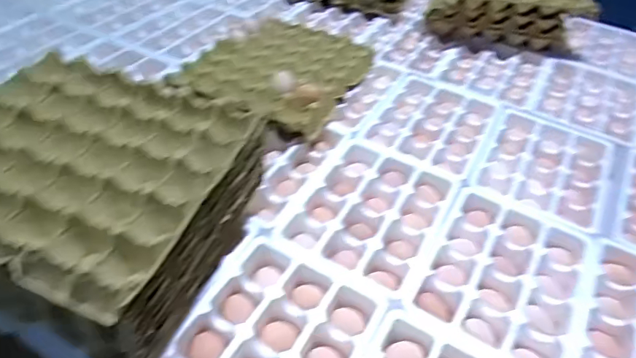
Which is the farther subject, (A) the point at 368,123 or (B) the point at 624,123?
(B) the point at 624,123

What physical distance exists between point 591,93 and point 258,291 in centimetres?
79.5

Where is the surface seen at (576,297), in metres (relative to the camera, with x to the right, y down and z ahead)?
(0.318, 0.146, 0.585)

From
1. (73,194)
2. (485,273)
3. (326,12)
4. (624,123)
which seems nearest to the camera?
(73,194)

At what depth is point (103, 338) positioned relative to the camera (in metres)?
0.426

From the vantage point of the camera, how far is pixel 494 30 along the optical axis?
3.388 ft

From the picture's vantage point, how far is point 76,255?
432 millimetres

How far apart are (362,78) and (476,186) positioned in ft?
1.081

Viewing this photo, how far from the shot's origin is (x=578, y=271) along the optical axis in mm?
617

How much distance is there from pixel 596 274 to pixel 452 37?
0.655 metres

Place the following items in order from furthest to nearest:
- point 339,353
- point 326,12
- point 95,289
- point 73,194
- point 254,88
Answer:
point 326,12 → point 254,88 → point 339,353 → point 73,194 → point 95,289

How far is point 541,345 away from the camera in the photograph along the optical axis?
54.0 cm

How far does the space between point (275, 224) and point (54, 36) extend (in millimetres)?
683

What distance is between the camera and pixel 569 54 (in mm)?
1072

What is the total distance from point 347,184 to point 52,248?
1.386 ft

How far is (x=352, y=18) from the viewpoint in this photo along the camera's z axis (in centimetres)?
111.3

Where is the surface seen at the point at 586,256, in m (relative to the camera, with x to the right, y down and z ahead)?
(0.359, 0.103, 0.635)

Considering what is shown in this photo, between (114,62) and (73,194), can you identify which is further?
(114,62)

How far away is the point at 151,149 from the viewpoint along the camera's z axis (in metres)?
0.506

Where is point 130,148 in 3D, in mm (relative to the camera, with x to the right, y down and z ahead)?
(-198, -32, 501)

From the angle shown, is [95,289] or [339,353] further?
[339,353]

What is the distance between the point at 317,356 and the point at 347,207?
0.215 metres

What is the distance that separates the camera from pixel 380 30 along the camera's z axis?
1084mm
